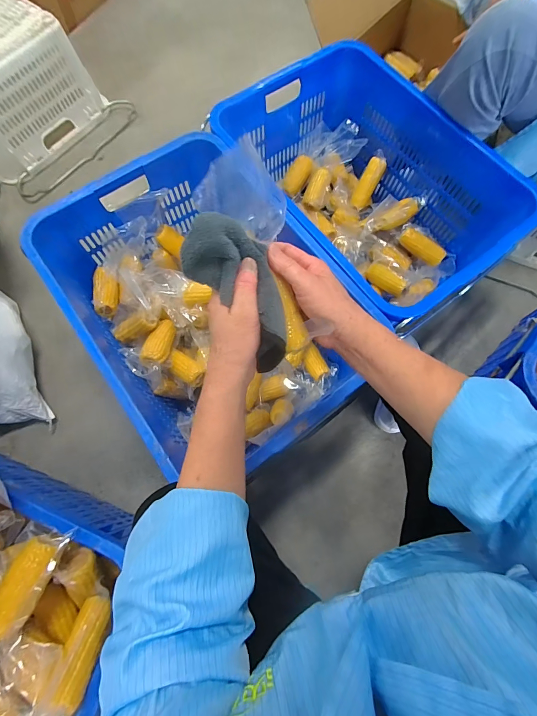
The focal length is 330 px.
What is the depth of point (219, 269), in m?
0.306
